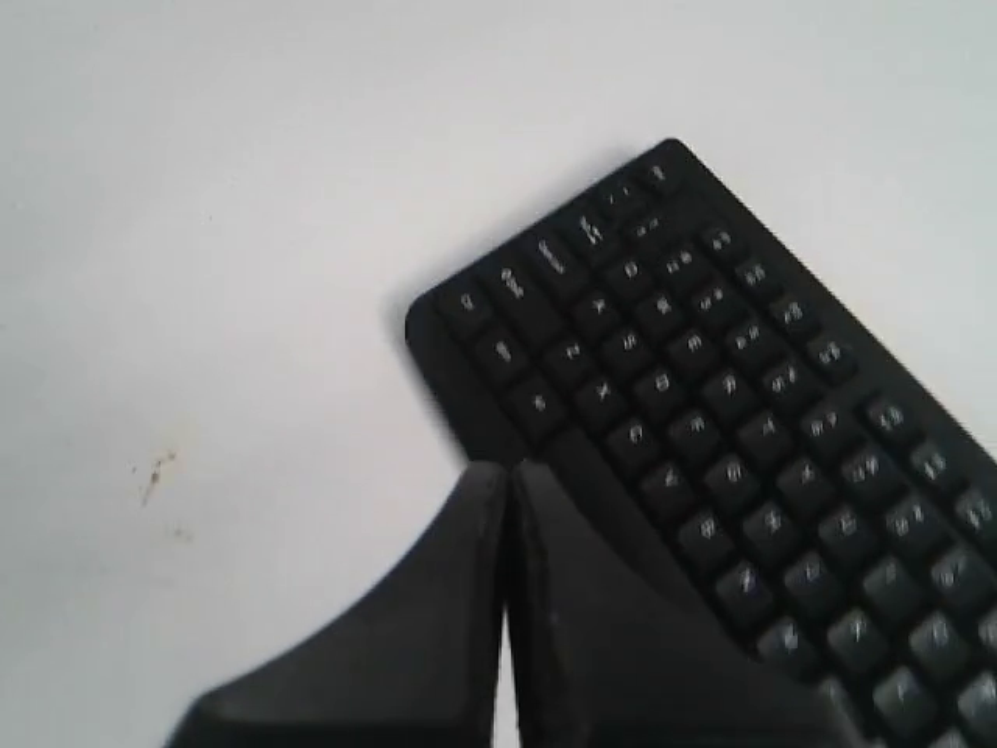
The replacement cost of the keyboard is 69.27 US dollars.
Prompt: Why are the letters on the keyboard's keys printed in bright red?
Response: They are not red; they are whitish.

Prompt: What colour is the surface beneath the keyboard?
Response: The surface is white.

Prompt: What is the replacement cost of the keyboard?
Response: 69.27 US dollars

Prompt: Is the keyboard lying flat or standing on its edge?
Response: The keyboard is lying flat on the surface.

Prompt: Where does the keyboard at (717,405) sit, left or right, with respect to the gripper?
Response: Right

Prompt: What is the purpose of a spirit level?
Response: A spirit level is used to check whether a surface is horizontal or vertical.

